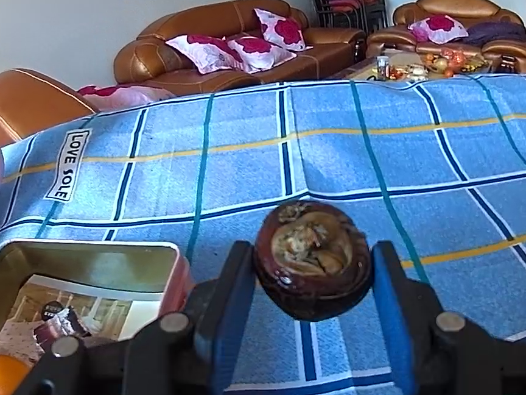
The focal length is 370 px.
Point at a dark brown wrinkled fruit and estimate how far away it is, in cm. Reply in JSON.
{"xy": [314, 267], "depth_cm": 10.6}
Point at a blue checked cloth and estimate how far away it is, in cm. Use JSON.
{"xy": [473, 170], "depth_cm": 32.3}
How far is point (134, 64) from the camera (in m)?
2.15
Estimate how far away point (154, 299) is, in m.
0.21
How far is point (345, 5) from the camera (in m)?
3.68
